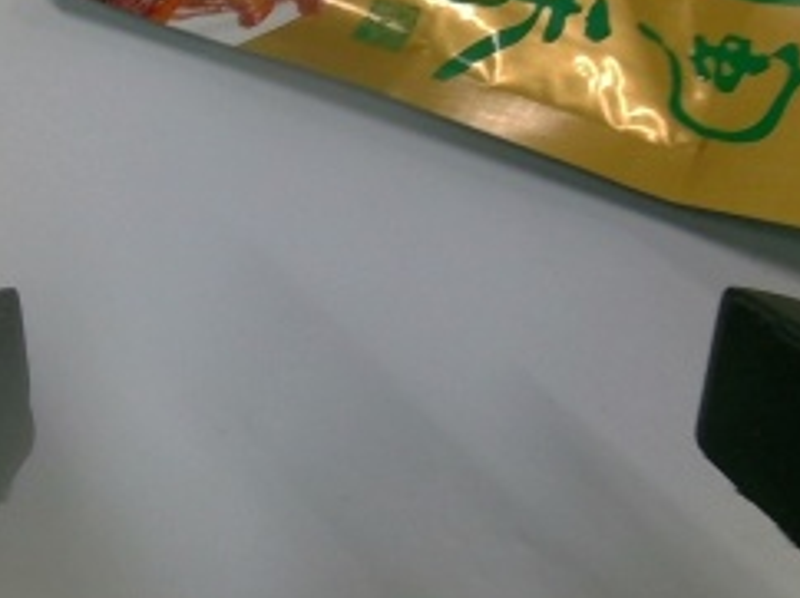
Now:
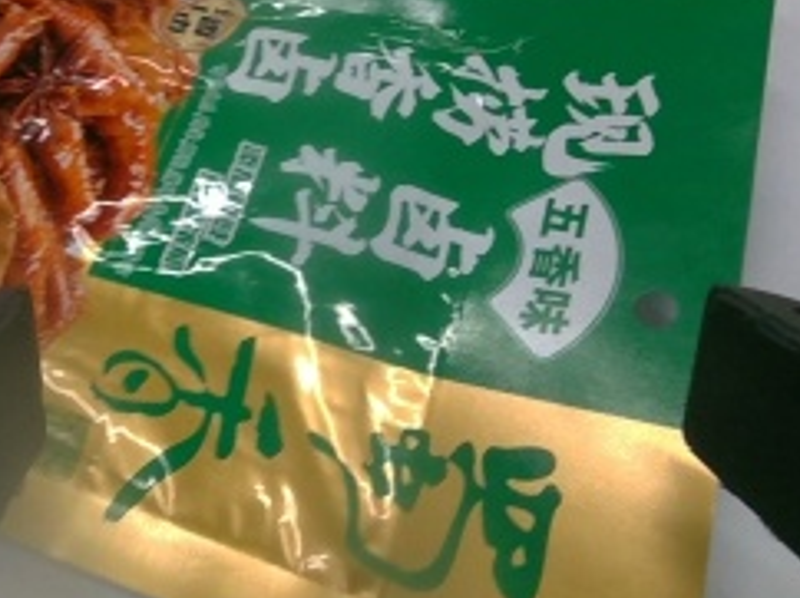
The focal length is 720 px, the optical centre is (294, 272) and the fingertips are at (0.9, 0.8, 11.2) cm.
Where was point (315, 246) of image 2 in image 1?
out of view
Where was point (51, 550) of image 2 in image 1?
[388, 91]
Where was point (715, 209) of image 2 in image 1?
out of view
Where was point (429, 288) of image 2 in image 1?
out of view
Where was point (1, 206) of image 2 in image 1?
out of view
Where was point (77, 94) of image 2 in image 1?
out of view
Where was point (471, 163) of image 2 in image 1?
out of view
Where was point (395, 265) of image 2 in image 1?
out of view
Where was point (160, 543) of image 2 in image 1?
[487, 101]
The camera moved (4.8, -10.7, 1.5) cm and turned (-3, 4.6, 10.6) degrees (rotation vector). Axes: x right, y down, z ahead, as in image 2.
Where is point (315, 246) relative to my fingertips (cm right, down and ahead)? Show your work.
In image 1: out of view, so can't triangulate
Depth by eye ≈ 15.9 cm
Right of the camera = (x - centre x) * depth / focal length = (315 - 294) * 15.9 / 720 = 0.5 cm
Down from the camera = (y - centre y) * depth / focal length = (246 - 272) * 15.9 / 720 = -0.6 cm
Offset = (right, down, depth) - fingertips = (0.5, -0.6, 15.9) - (0.9, 0.8, 11.2) = (-0.4, -1.4, 4.7) cm
Would closing now pinch that exact spot? no
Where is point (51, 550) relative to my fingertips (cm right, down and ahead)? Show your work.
In image 1: (388, 91)
Lens distortion: small
Corrected for the turn = (388, 91) rotated by (3, -4.6, -10.6) degrees = (292, 43)
Disparity in y = 43 - 550 = -507 px
Pixels from centre = 43 - 272 = -229 px
Depth = (focal length * move down - pixels from centre * move ahead) / disparity = (720 * (-10.7) - (-229) * 1.5) / (-507) = (-7704 - (-343.5)) / (-507) = -7360.5 / (-507) = 14.5 cm
Right of the camera = (x - centre x) * depth / focal length = (51 - 294) * 14.5 / 720 = -4.9 cm
Down from the camera = (y - centre y) * depth / focal length = (550 - 272) * 14.5 / 720 = 5.6 cm
Offset = (right, down, depth) - fingertips = (-4.9, 5.6, 14.5) - (0.9, 0.8, 11.2) = (-5.8, 4.8, 3.3) cm
Would closing now pinch that exact spot? no
